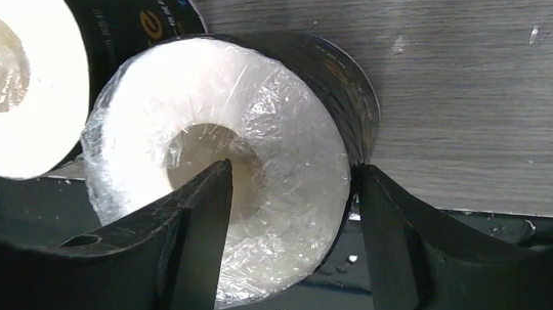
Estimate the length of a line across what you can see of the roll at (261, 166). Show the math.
Real span ~ 9.5 cm
Edge pixels: (123, 65), (340, 224)
Span in the image = sqrt((340 - 123)**2 + (224 - 65)**2) = 269 px
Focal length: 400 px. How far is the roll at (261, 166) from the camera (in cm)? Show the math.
Distance from the camera = focal length * real span / span in the image = 400 * 9.5 / 269 = 14.1 cm
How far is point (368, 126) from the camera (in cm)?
18.4
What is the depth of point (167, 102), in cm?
14.2
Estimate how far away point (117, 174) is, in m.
0.150
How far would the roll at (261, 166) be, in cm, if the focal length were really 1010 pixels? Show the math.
Distance from the camera = focal length * real span / span in the image = 1010 * 9.5 / 269 = 35.7 cm
